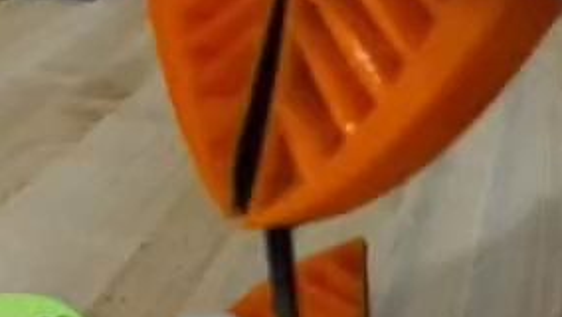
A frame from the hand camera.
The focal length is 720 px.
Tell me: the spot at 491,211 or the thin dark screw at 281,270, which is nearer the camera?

the thin dark screw at 281,270

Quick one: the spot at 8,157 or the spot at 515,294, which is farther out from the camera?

the spot at 8,157

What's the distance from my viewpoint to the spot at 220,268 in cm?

about 41.3 centimetres

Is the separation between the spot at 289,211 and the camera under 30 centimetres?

yes

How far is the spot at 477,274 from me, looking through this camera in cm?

about 41.2 centimetres

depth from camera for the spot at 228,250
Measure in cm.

about 42.6 centimetres

